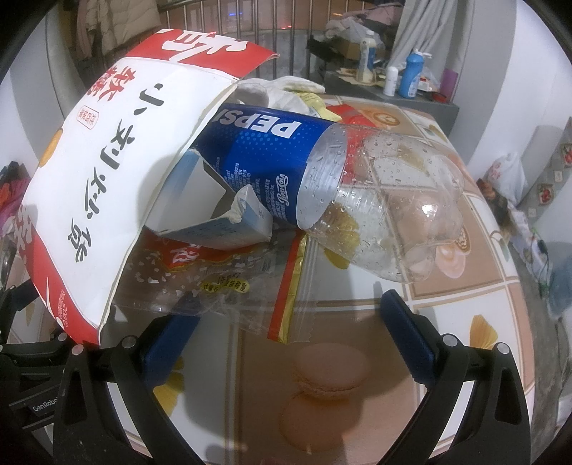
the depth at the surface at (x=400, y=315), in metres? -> Looks like 0.088 m.
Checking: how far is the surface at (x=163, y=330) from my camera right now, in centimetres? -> Roughly 7.3 cm.
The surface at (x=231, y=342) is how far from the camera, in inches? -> Maybe 4.2 in.
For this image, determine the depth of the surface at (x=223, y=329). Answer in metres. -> I'd estimate 0.111 m.
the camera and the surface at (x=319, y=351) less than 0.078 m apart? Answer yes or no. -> No
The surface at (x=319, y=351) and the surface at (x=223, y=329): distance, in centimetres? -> Around 5.3 cm.
